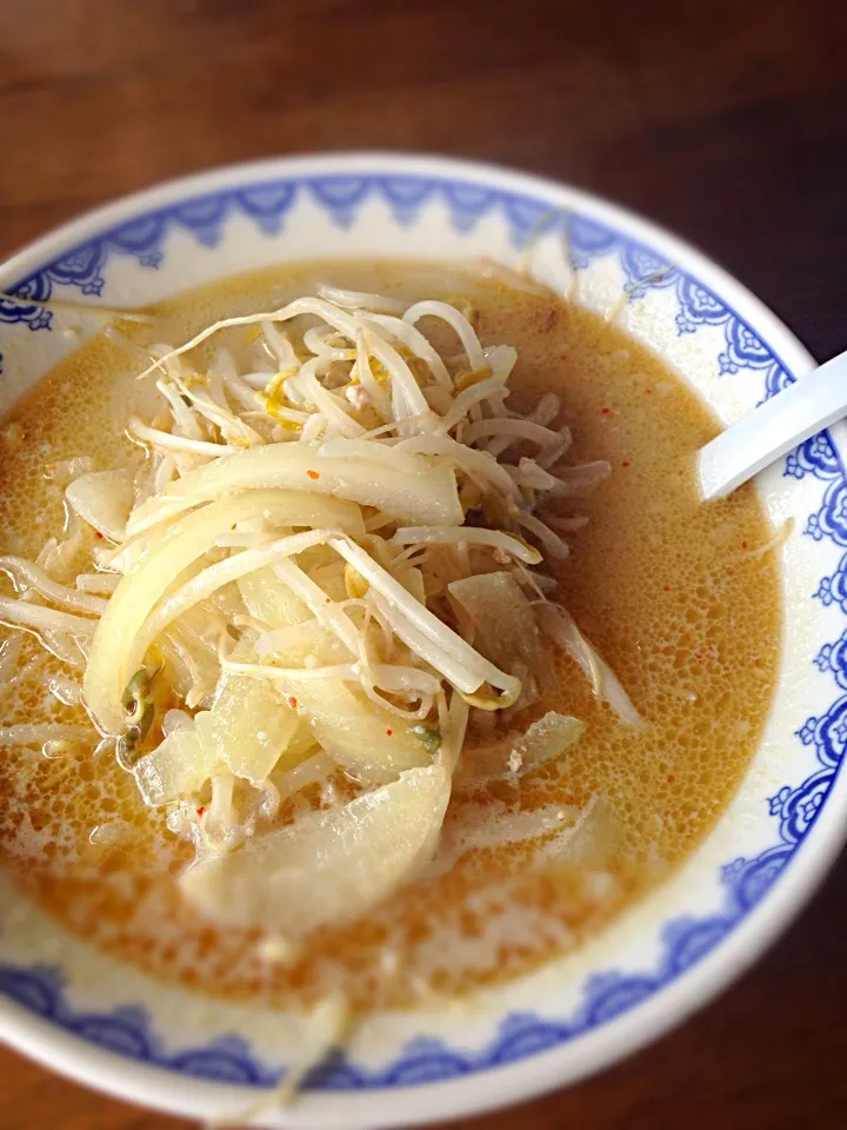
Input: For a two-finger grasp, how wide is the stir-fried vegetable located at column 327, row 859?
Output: Approximately 0.021 m.
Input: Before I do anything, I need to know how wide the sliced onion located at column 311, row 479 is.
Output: Around 0.016 m, I'd say.
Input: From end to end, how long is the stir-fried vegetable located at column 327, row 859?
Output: Roughly 0.049 m at its longest.
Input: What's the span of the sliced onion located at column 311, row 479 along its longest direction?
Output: It's about 0.064 m long.
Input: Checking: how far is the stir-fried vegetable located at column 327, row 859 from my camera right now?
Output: Its depth is about 0.258 m.
